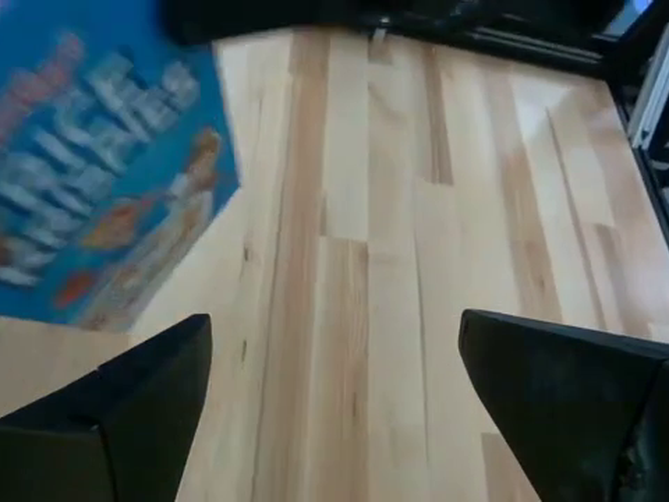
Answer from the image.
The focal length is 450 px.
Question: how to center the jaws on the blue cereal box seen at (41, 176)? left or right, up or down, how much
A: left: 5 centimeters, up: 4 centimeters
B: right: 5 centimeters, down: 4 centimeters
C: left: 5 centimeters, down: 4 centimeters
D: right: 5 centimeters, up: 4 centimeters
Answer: A

